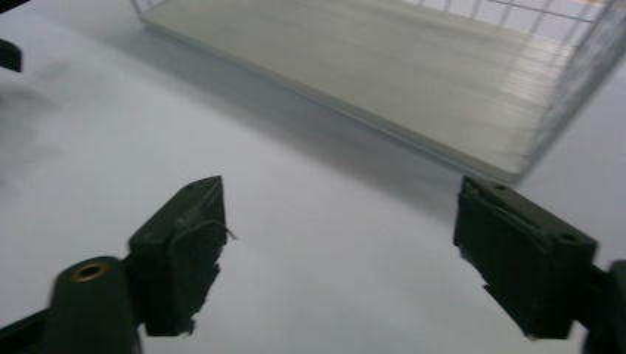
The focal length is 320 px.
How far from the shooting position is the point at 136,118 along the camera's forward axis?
273 mm

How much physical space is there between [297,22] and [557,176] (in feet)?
0.817

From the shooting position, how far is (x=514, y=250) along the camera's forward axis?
72 millimetres

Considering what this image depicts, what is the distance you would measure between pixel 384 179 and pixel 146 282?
17.6 centimetres

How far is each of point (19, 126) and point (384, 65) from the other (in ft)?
1.044

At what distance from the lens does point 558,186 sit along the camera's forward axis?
20.5 cm

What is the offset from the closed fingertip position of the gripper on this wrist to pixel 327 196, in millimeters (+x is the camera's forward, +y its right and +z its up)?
(103, 1, -7)

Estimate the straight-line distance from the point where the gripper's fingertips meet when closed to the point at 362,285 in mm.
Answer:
90

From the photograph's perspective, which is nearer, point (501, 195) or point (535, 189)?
point (501, 195)

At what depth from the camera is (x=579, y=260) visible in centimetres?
6.3

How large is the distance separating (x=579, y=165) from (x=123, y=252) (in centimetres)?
30.5

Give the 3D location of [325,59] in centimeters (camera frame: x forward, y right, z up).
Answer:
(27.2, 1.1, 9.9)

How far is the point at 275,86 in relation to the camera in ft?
0.920

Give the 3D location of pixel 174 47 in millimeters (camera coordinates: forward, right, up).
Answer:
(327, -141, 132)

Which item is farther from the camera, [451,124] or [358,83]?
[358,83]

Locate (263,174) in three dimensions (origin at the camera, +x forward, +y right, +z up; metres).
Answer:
(0.229, -0.035, 0.001)

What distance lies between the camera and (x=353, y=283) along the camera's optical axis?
18.2cm

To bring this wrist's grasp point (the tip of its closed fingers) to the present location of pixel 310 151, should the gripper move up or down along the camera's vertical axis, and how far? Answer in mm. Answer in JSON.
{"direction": "up", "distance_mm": 25}

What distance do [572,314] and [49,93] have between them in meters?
0.397

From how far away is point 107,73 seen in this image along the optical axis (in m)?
0.313

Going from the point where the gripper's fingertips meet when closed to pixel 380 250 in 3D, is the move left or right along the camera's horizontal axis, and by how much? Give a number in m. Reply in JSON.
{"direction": "right", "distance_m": 0.032}

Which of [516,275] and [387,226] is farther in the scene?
[387,226]

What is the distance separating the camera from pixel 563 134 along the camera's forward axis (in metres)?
0.227

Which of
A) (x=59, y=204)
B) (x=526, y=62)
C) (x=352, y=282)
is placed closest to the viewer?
(x=352, y=282)

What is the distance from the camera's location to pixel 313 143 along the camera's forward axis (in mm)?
242

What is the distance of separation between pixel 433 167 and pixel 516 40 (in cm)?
14.8

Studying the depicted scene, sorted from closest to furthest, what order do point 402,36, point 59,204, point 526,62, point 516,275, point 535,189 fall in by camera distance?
1. point 516,275
2. point 535,189
3. point 59,204
4. point 526,62
5. point 402,36
